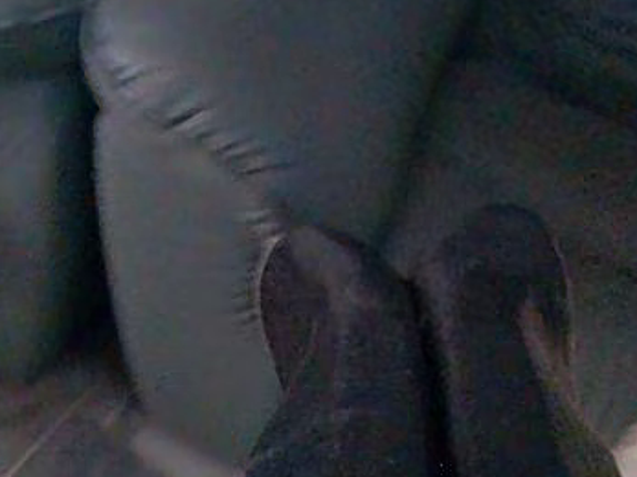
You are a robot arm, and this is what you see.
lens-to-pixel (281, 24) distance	53.3 cm
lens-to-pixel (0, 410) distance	88.2 cm
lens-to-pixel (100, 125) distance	54.5 cm
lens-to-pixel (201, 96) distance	48.4 cm
